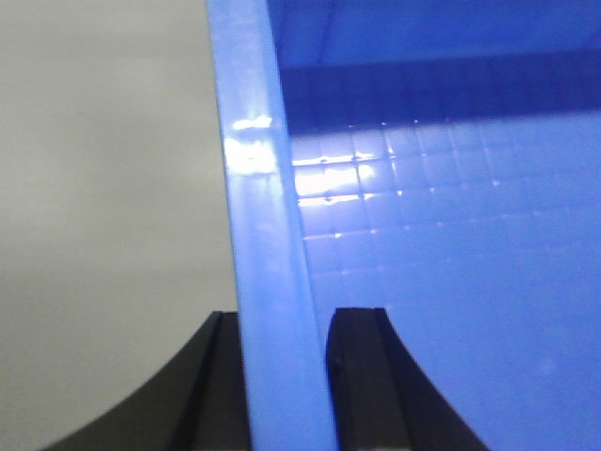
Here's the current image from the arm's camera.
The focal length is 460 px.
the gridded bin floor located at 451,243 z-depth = 271 mm
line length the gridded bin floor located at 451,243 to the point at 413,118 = 83 mm
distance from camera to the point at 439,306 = 259 mm
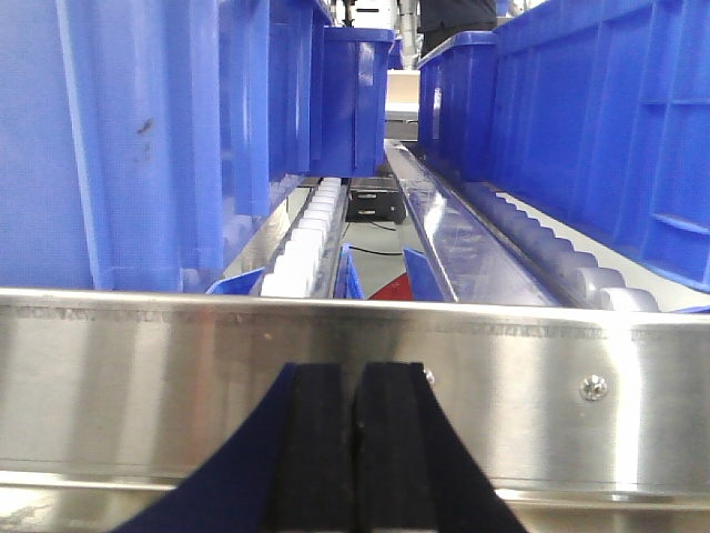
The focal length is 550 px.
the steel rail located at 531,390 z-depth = 199 mm
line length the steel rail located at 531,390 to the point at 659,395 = 45 mm
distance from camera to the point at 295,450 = 84 mm
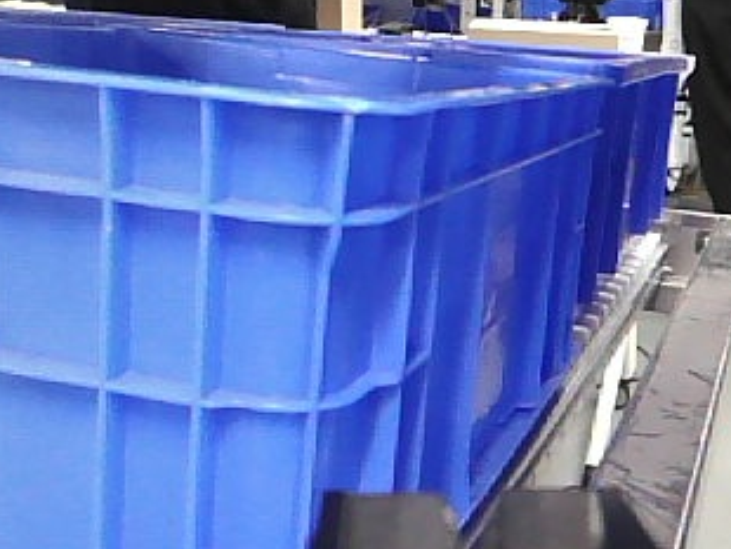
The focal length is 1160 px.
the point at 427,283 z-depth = 343 mm
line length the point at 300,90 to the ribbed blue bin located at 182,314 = 434 mm
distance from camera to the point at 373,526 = 104 mm
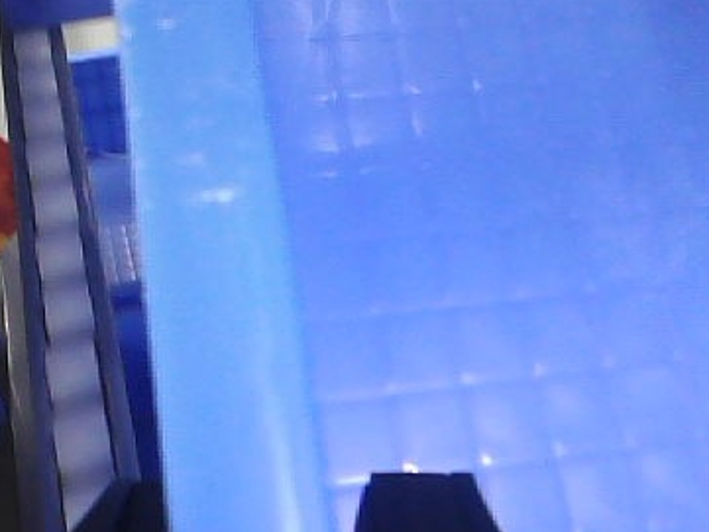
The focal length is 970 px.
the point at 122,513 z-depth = 101 mm
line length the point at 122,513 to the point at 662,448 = 205 mm
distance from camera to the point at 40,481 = 375 mm
